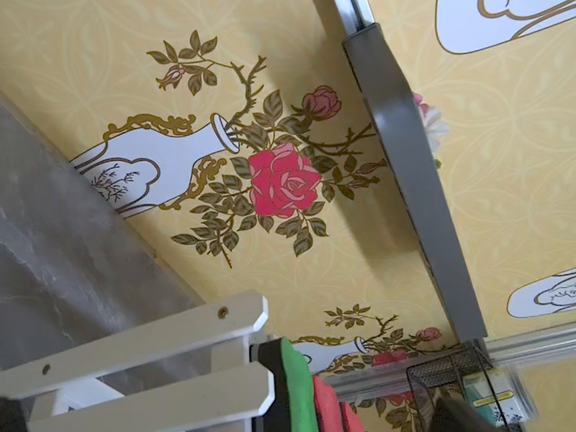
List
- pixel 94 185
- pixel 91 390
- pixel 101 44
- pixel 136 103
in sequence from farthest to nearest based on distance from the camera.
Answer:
pixel 94 185 > pixel 136 103 > pixel 101 44 > pixel 91 390

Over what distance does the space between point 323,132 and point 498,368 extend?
530 millimetres

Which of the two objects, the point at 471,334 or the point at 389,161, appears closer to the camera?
the point at 389,161

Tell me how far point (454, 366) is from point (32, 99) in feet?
2.658

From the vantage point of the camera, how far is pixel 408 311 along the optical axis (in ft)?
2.825

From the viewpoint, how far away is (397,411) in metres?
0.965

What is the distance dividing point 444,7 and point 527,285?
0.524m

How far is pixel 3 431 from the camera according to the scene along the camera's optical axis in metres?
0.086

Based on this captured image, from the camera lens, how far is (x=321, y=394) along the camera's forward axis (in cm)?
25.0

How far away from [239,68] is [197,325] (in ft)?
1.120

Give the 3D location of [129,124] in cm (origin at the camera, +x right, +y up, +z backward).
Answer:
(-20.9, 11.2, -53.3)

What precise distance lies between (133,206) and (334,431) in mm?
476

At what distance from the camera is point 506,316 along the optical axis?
0.884m

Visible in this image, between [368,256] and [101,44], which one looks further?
[368,256]

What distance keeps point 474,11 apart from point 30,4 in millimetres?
480

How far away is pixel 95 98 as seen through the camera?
502 mm

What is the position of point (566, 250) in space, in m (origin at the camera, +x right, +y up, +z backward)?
(0.430, -0.046, -0.768)

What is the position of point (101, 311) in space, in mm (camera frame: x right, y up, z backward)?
(-236, -112, -522)

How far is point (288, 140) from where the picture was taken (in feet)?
1.884

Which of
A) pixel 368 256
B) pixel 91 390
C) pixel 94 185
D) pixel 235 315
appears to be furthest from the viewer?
pixel 368 256

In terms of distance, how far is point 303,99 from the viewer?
1.756 ft

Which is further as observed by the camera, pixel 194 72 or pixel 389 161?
pixel 194 72

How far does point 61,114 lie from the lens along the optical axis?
20.15 inches
